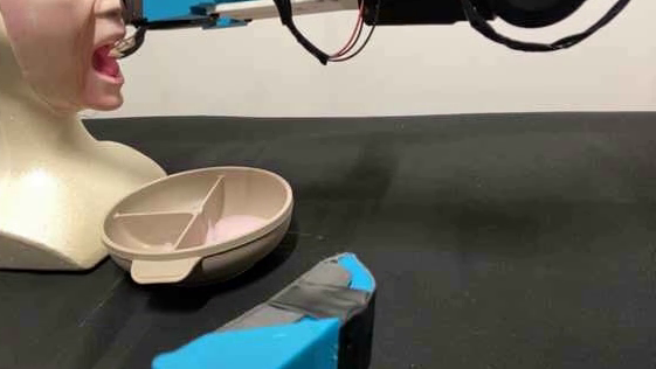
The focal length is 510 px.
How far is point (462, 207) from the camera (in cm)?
48.2
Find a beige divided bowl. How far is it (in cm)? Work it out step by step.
Position in the image: (197, 225)
Edge pixels: (103, 237), (290, 216)
Size in the image = √((290 − 103)² + (237 − 216)²) = 188 px
Physical size ≈ 16.5 cm
Depth = focal length × physical size ÷ size in the image = 510 × 16.5 ÷ 188 = 44.8 cm
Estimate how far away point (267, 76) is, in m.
0.801
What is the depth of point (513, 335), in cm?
33.4
